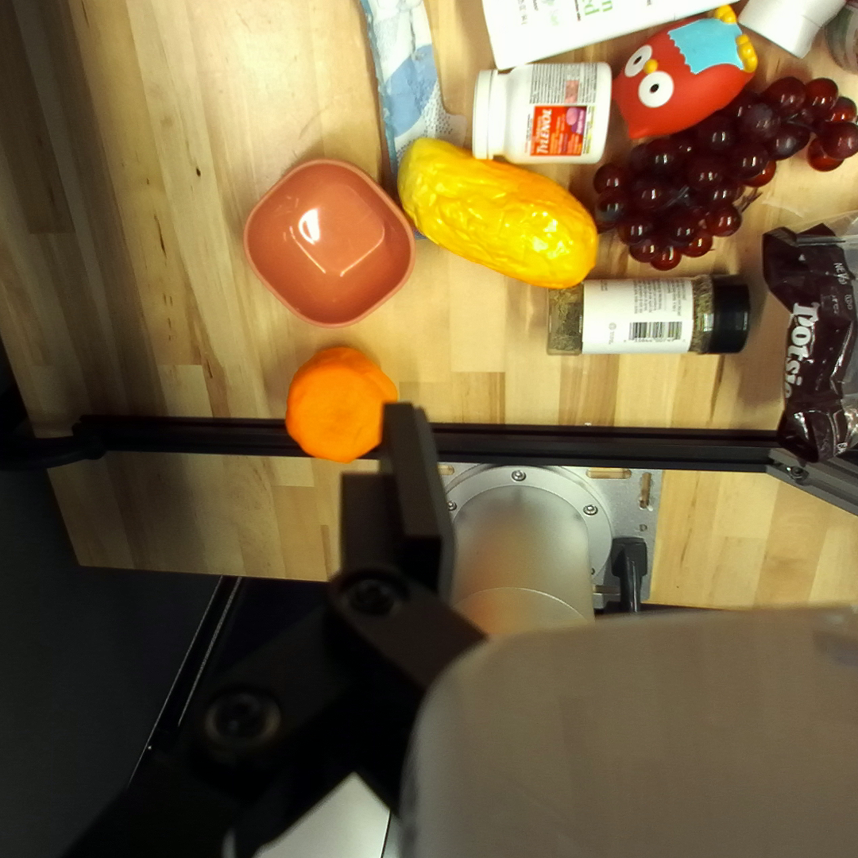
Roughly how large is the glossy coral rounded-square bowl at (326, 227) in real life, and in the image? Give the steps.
Physical span ≈ 9.5 cm
Opposite edges: (276, 184), (382, 302)
Span in pixels = √((382 - 276)² + (302 - 184)²) = 159 px
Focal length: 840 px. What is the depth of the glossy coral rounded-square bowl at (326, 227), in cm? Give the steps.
Depth = focal length × physical span / span in pixels = 840 × 9.5 / 159 = 50.2 cm
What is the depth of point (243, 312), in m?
0.573
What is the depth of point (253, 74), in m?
0.486
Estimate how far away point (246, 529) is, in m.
0.683
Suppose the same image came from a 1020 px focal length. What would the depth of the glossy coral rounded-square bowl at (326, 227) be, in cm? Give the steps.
Depth = focal length × physical span / span in pixels = 1020 × 9.5 / 159 = 60.9 cm
